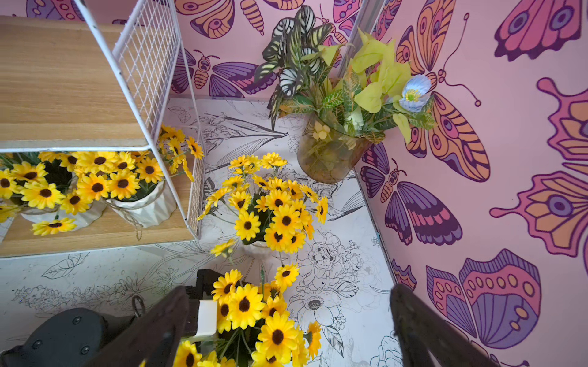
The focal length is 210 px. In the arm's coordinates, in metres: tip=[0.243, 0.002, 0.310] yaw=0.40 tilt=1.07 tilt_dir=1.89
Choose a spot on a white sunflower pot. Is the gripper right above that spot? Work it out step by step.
White sunflower pot: pixel (145, 212)
Going straight down, the gripper lands at: (269, 318)
Error right in the image: about -0.207 m
Error up in the image: about 0.137 m
Image right, in the arm's axes = (cos(yaw), sin(yaw)) = (cos(0.40), sin(0.40)) = (0.921, 0.389)
Image up, in the arm's axes = (-sin(yaw), cos(yaw)) = (-0.389, 0.921)
Move = error right * image right + error up * image up = -0.207 * (0.921, 0.389) + 0.137 * (-0.389, 0.921) = (-0.244, 0.046) m
Goal = tip + move = (0.243, 0.002) + (-0.244, 0.046) = (-0.001, 0.048) m
Length of the move = sqrt((-0.244)^2 + 0.046^2) = 0.248 m
Lined up (within 0.02 m)? 0.248 >= 0.02, so no
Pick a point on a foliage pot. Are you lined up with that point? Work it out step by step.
Foliage pot: pixel (329, 153)
Going straight down, the gripper lands at: (269, 318)
Error right in the image: about 0.111 m
Error up in the image: about 0.272 m
Image right, in the arm's axes = (cos(yaw), sin(yaw)) = (cos(0.40), sin(0.40)) = (0.921, 0.389)
Image up, in the arm's axes = (-sin(yaw), cos(yaw)) = (-0.389, 0.921)
Move = error right * image right + error up * image up = 0.111 * (0.921, 0.389) + 0.272 * (-0.389, 0.921) = (-0.004, 0.294) m
Goal = tip + move = (0.243, 0.002) + (-0.004, 0.294) = (0.239, 0.296) m
Length of the move = sqrt((-0.004)^2 + 0.294^2) = 0.294 m
Lined up (within 0.02 m)? 0.294 >= 0.02, so no
